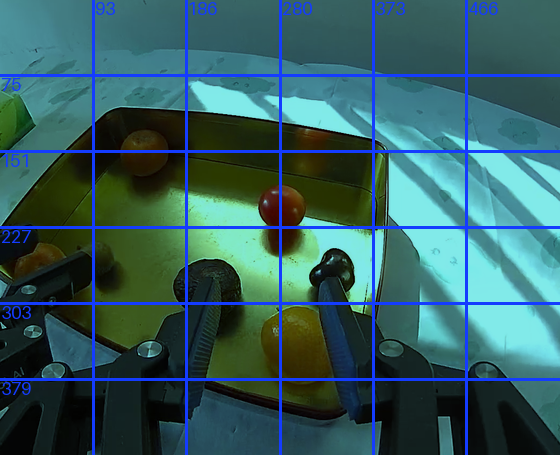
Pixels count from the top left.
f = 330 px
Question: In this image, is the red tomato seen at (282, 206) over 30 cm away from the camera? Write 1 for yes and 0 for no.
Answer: 0

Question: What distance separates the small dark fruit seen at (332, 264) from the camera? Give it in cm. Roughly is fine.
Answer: approx. 19 cm

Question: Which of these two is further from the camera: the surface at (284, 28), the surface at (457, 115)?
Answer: the surface at (284, 28)

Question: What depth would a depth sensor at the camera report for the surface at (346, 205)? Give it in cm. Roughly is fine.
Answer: approx. 24 cm

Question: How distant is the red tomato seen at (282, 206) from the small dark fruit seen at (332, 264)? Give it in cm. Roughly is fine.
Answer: approx. 5 cm

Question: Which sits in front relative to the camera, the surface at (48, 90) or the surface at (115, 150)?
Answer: the surface at (115, 150)

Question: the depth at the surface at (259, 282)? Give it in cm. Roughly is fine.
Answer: approx. 20 cm

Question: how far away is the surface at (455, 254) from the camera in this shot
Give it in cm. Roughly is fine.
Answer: approx. 21 cm

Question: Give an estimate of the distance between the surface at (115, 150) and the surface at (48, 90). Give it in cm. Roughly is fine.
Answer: approx. 30 cm

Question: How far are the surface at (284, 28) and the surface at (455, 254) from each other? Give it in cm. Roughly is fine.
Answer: approx. 47 cm

